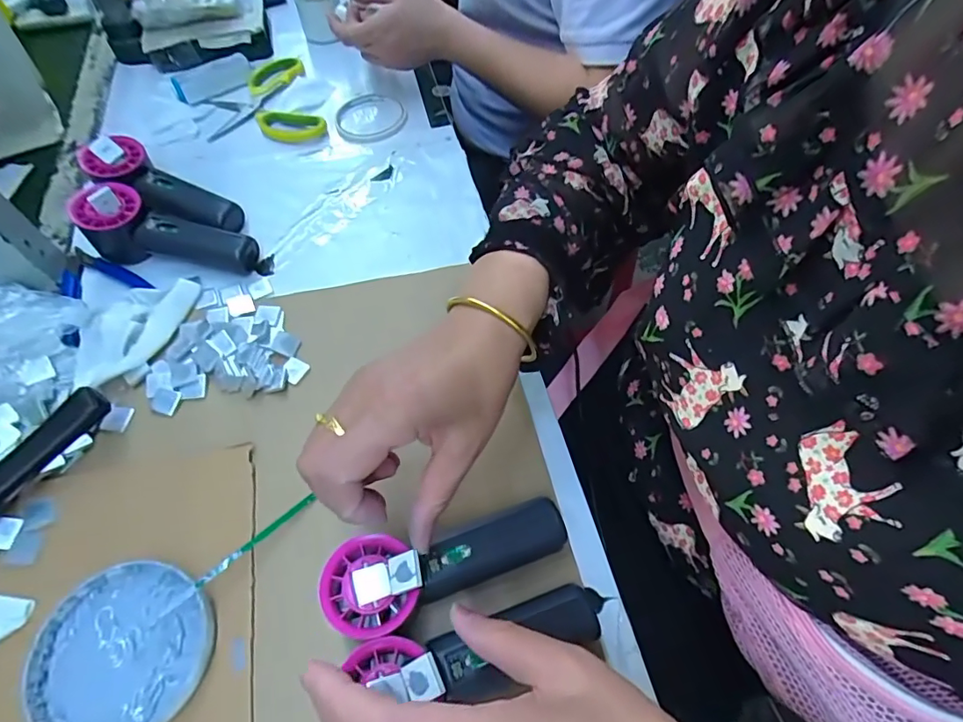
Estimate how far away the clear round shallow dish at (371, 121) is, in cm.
60.6
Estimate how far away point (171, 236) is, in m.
0.447
